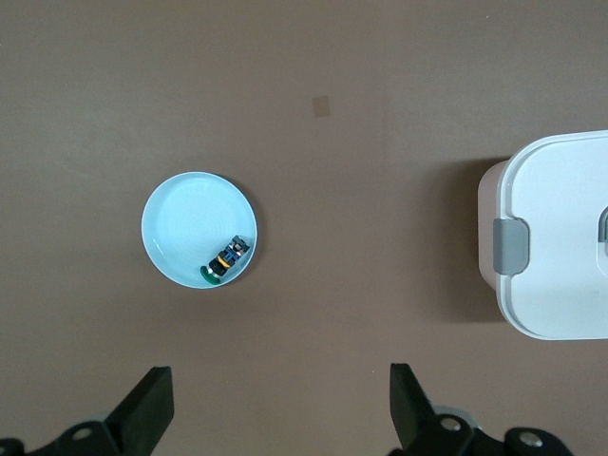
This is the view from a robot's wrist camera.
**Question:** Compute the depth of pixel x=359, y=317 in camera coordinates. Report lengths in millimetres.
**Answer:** 599 mm from the camera.

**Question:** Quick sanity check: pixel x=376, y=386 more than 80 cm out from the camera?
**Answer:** nope

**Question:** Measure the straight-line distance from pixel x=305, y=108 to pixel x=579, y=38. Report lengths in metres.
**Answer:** 0.398 m

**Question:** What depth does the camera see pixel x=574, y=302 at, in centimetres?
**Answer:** It's 41.5 cm away.

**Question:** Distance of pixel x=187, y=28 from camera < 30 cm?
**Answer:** nope

